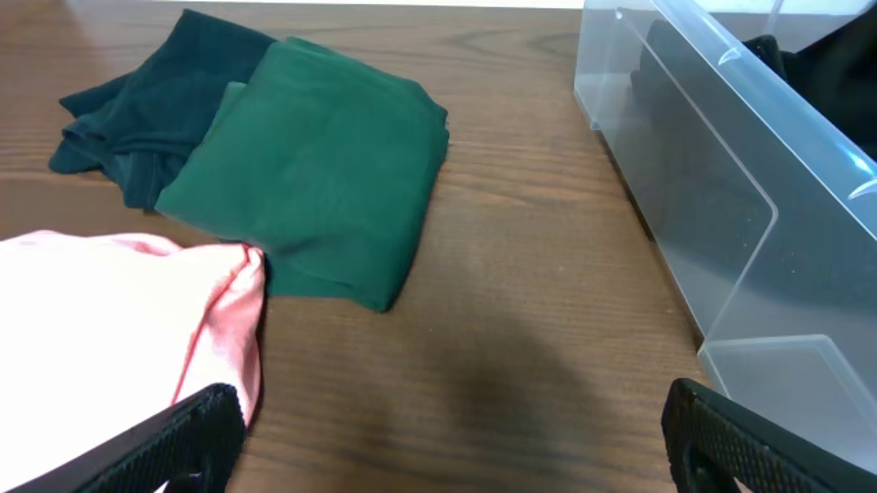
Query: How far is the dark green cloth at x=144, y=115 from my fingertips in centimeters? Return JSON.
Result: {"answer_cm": 34.6}
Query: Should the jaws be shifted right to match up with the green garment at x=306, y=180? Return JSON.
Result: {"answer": false}
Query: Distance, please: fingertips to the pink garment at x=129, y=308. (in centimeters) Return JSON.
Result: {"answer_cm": 17.7}
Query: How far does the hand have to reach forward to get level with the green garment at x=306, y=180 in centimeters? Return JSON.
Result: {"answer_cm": 15.9}
